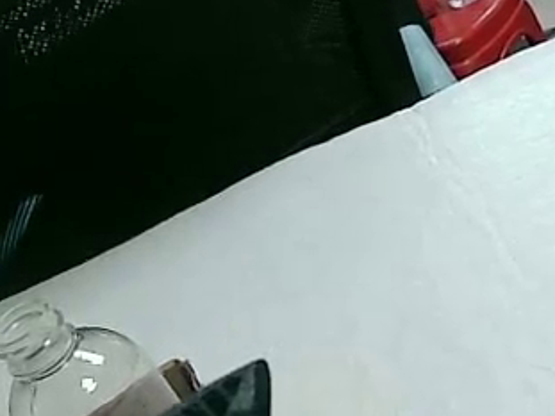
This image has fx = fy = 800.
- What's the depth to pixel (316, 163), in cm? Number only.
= 49.1
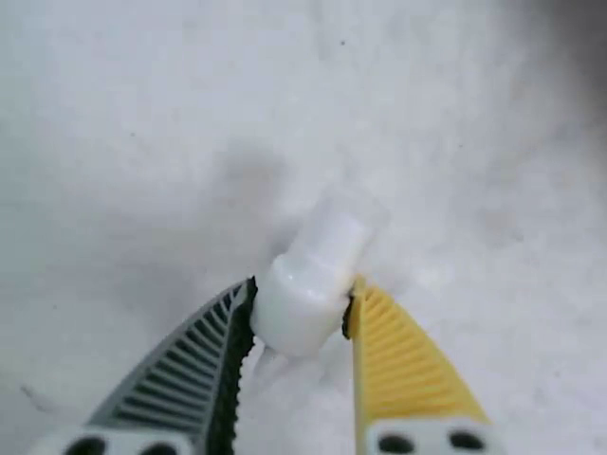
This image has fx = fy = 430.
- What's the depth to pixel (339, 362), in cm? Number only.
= 16.5
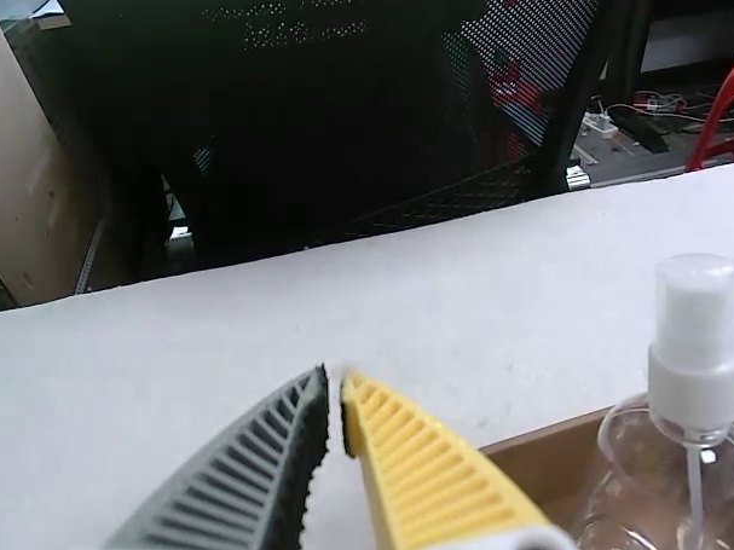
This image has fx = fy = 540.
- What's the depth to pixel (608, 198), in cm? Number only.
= 46.2
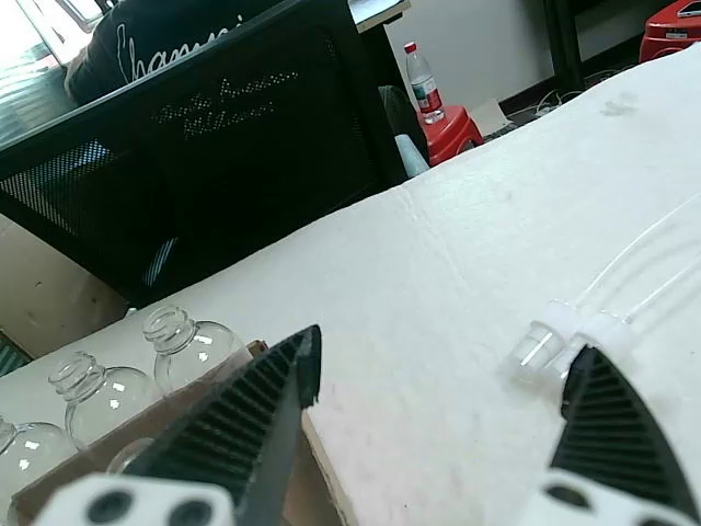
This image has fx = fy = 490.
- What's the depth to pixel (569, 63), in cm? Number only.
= 211.3
